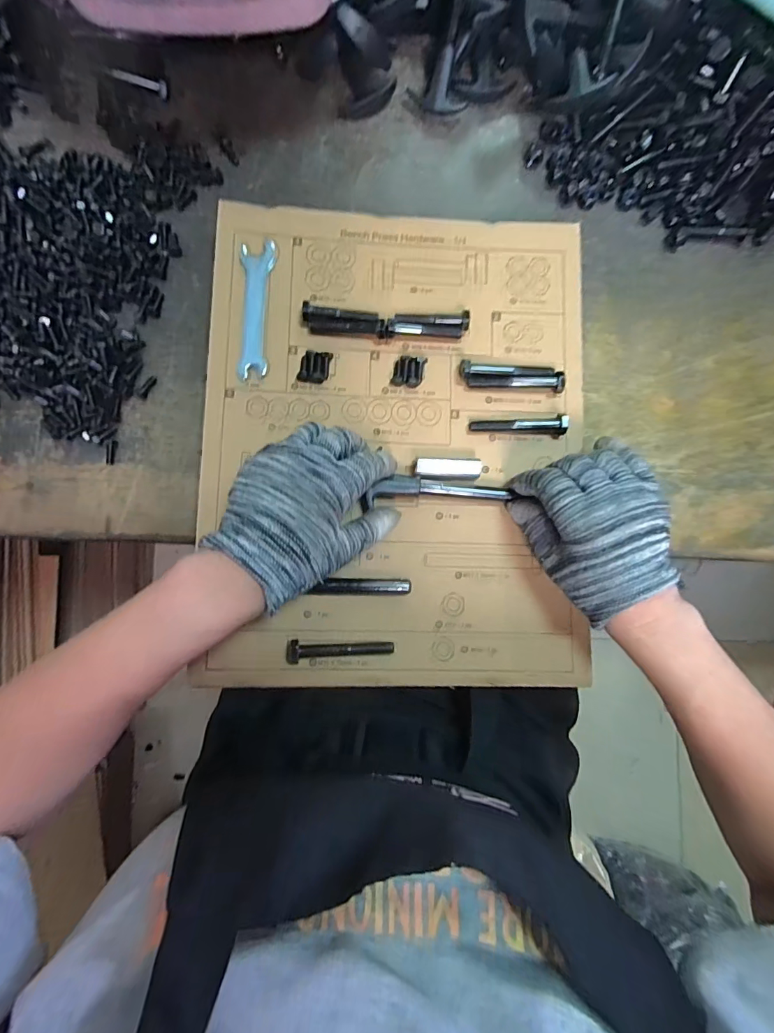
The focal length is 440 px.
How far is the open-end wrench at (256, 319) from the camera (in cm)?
34.5
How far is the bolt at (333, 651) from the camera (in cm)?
32.5
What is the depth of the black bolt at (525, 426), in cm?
35.5
